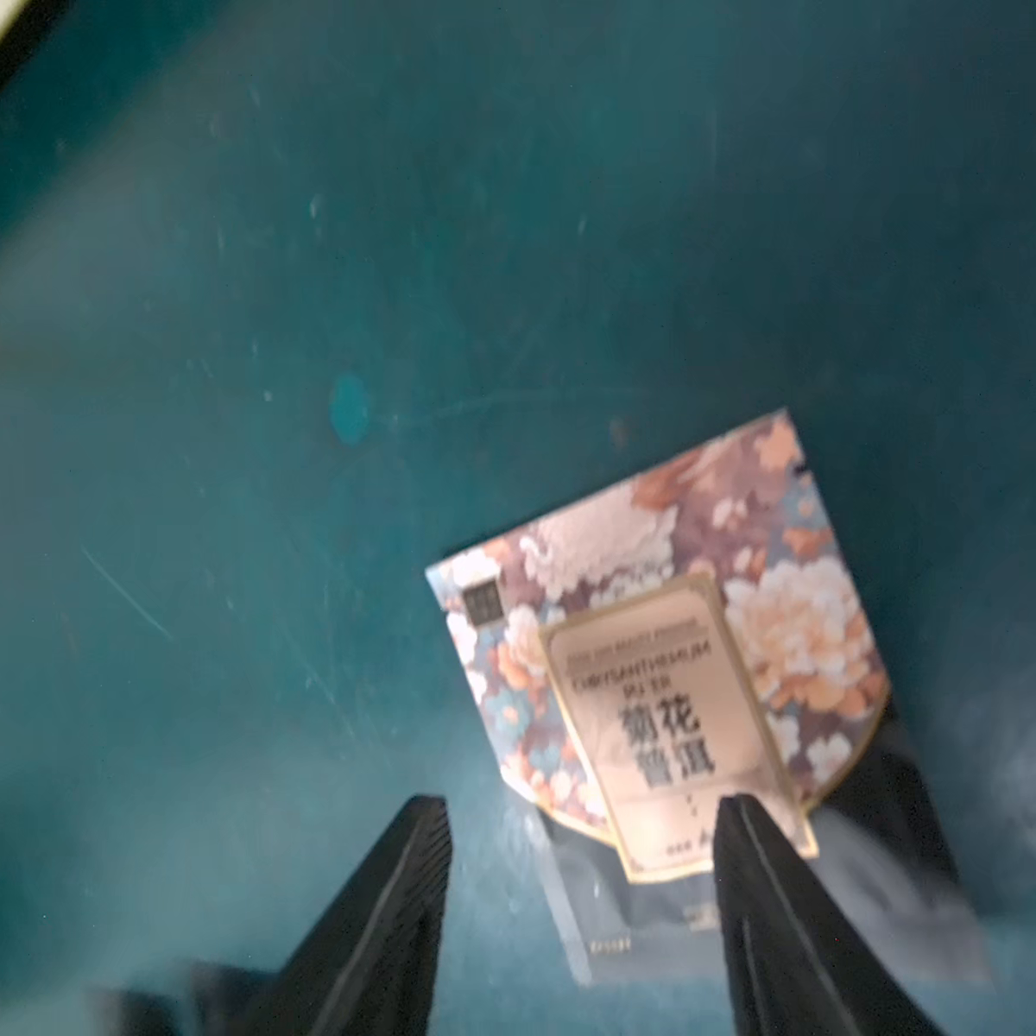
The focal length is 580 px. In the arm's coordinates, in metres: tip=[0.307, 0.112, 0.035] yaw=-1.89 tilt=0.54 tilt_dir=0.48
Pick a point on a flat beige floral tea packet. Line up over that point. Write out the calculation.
Flat beige floral tea packet: pixel (661, 646)
Spot straight below the gripper: (614, 761)
Offset right in the picture ~ 0.010 m
Offset up in the picture ~ 0.025 m
Picture right, in the arm's axes = (cos(yaw), sin(yaw)) = (cos(-1.89), sin(-1.89)) = (-0.314, -0.949)
Picture up, in the arm's axes = (-sin(yaw), cos(yaw)) = (0.949, -0.314)
Move = offset right * picture right + offset up * picture up = 0.010 * (-0.314, -0.949) + 0.025 * (0.949, -0.314) = (0.021, -0.017) m
New position = tip + move = (0.307, 0.112) + (0.021, -0.017) = (0.328, 0.095) m
Distance to move = sqrt(0.021**2 + (-0.017)**2) = 0.027 m
Already lined up (within 0.02 m)? 0.027 >= 0.02, so no
